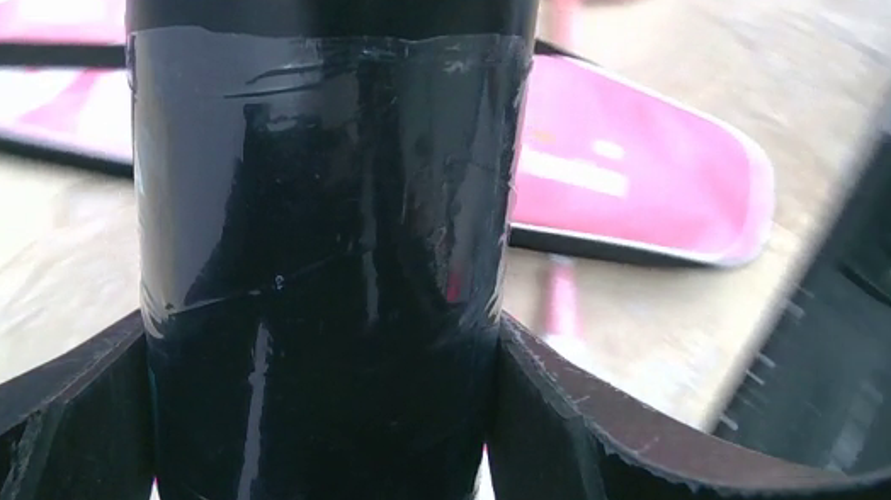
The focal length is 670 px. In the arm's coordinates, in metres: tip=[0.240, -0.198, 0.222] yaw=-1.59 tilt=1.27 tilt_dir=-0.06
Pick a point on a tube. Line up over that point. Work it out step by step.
Tube: pixel (335, 189)
Going straight down, the gripper lands at: (326, 320)
Offset right in the picture ≈ -0.004 m
Offset up in the picture ≈ -0.001 m
Picture right, in the arm's axes = (cos(yaw), sin(yaw)) = (cos(-1.59), sin(-1.59)) = (-0.019, -1.000)
Picture up, in the arm's axes = (-sin(yaw), cos(yaw)) = (1.000, -0.019)
Move = offset right · picture right + offset up · picture up = -0.004 · (-0.019, -1.000) + (-0.001) · (1.000, -0.019) = (-0.001, 0.004) m
Target = tip + move = (0.240, -0.198) + (-0.001, 0.004) = (0.239, -0.194) m
Distance to move = √((-0.001)² + 0.004²) = 0.004 m
Already lined up (within 0.02 m)? 0.004 < 0.02, so yes
